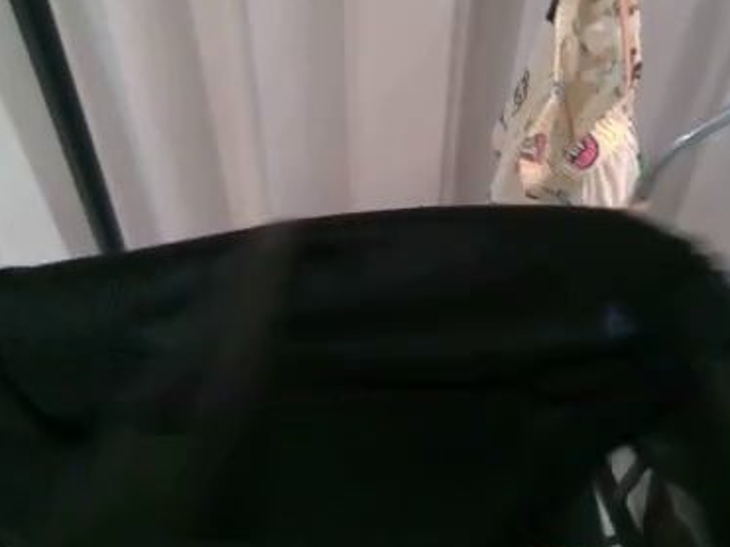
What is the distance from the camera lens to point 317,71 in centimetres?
90.9

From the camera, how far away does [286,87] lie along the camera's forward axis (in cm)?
91.9

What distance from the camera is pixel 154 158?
980 millimetres

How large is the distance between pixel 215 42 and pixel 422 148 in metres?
0.365

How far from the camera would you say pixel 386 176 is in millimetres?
1082

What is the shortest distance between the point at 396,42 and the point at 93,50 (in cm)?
40.2

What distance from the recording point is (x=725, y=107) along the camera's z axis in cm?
107.7

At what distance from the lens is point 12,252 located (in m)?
1.024

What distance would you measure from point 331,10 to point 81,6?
309mm

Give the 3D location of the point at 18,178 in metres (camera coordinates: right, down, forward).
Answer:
(-0.493, -0.137, 0.935)

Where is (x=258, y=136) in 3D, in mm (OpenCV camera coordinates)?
(-161, -209, 980)

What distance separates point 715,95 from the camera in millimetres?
1053

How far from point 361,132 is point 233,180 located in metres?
0.224

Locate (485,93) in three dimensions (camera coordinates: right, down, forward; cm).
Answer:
(19.2, -28.8, 100.7)

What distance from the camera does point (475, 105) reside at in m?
1.018

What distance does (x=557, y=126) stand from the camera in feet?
1.681

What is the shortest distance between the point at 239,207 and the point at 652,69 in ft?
2.335

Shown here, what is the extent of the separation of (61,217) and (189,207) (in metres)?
0.189
